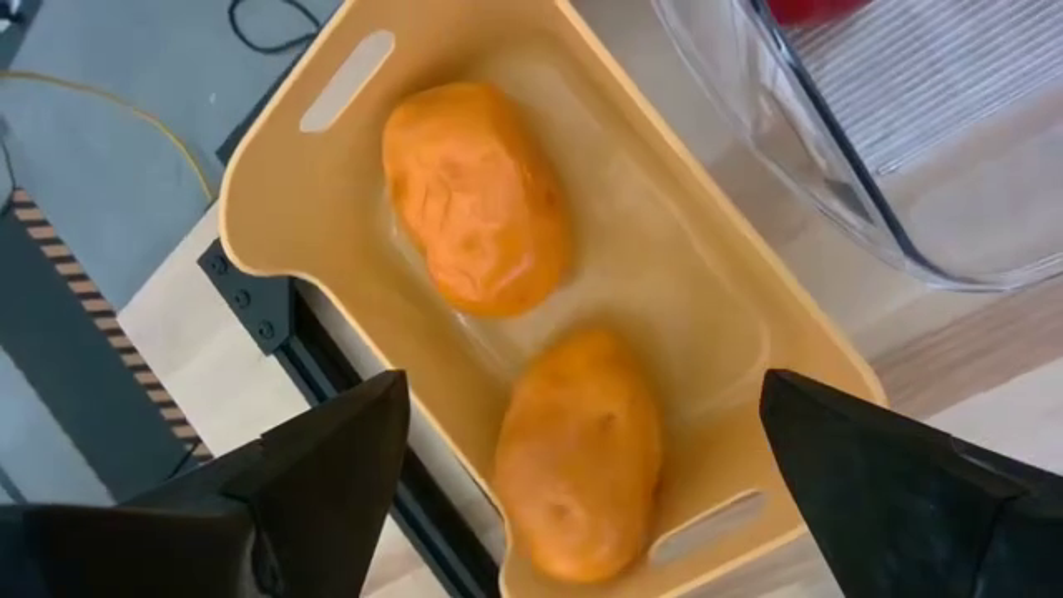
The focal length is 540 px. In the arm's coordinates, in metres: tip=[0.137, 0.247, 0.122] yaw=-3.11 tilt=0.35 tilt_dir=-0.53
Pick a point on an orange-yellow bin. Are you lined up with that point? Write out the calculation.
Orange-yellow bin: at (681, 274)
Spot straight below the gripper: (651, 302)
Offset right in the picture ≈ 0.012 m
Offset up in the picture ≈ 0.013 m
Picture right, in the arm's axes = (cos(yaw), sin(yaw)) = (cos(-3.11), sin(-3.11)) = (-1.000, -0.032)
Picture up, in the arm's axes = (-sin(yaw), cos(yaw)) = (0.032, -1.000)
Move = offset right × picture right + offset up × picture up = 0.012 × (-1.000, -0.032) + 0.013 × (0.032, -1.000) = (-0.012, -0.013) m
Target = tip + move = (0.137, 0.247) + (-0.012, -0.013) = (0.125, 0.234) m
Length of the move = √((-0.012)² + (-0.013)²) = 0.018 m
Lined up (within 0.02 m)? 0.018 < 0.02, so yes
